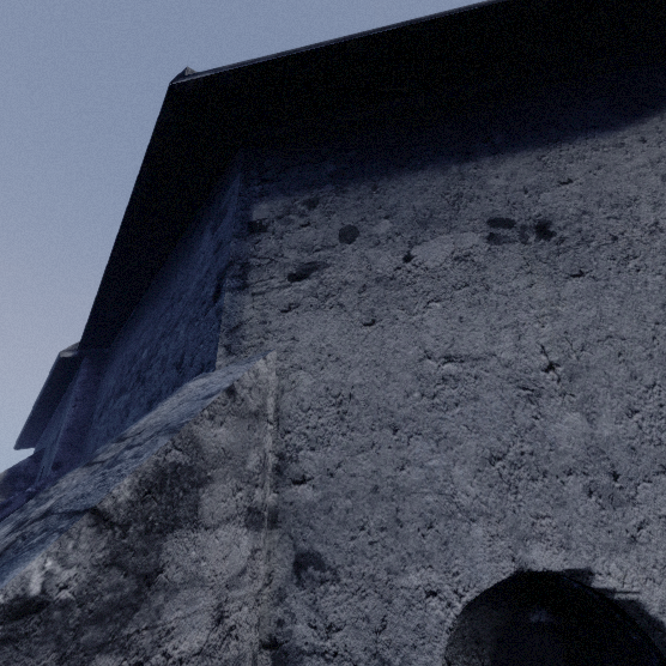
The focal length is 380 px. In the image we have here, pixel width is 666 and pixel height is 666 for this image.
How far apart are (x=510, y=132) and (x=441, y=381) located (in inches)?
78.5

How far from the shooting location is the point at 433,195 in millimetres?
2711

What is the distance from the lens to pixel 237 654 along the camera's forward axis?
5.40 ft

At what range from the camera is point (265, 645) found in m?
1.82

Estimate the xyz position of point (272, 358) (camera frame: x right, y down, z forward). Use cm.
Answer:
(-36, 15, 230)

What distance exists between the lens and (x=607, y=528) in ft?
5.62

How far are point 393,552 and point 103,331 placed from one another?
6.62 metres

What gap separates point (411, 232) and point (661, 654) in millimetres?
2372

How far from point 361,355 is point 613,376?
4.35 feet

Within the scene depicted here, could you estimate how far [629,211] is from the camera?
233 centimetres

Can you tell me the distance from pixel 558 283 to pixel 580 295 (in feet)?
0.43

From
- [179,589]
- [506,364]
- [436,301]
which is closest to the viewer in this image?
[179,589]

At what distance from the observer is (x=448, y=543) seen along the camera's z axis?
182cm

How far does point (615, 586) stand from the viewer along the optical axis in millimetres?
1626

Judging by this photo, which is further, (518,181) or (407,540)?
(518,181)

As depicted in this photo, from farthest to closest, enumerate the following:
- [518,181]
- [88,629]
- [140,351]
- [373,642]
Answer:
[140,351] → [518,181] → [373,642] → [88,629]

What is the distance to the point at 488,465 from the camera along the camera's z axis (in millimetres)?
1923

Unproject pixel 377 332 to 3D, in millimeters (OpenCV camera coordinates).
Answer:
(276, -6, 2362)

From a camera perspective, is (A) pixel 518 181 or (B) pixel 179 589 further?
(A) pixel 518 181

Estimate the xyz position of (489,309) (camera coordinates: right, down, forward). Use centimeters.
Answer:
(92, -14, 226)

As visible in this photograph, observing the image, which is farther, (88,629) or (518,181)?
(518,181)

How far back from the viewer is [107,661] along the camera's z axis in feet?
4.06

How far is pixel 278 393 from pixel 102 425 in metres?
4.61
